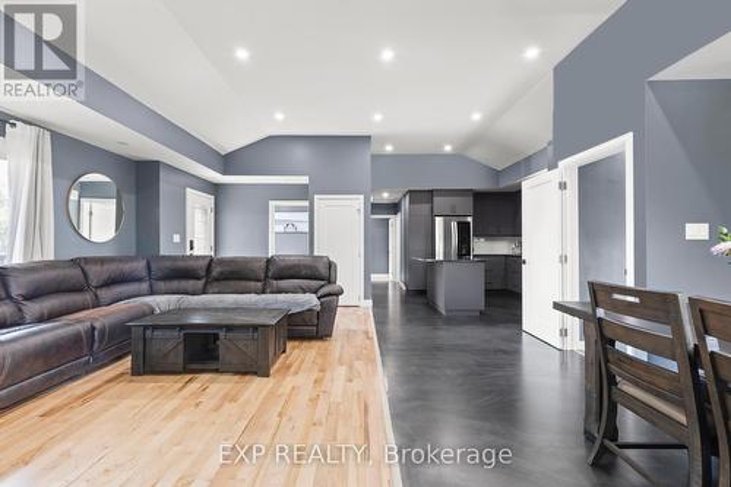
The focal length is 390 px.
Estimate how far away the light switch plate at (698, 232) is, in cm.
274.6
